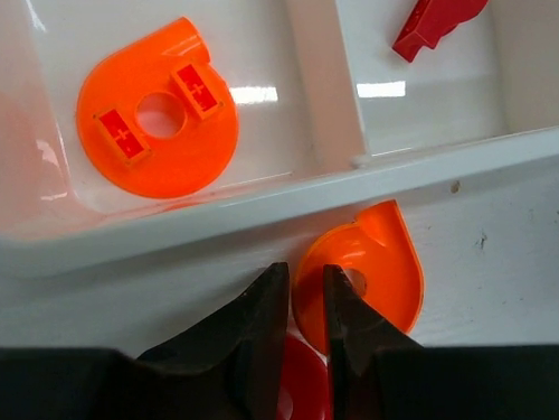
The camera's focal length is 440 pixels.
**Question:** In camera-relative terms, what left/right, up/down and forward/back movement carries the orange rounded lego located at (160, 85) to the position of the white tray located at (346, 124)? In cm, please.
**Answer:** 5.3 cm right; 1.1 cm down; 0.2 cm forward.

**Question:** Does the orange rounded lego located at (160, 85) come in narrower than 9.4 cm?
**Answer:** Yep.

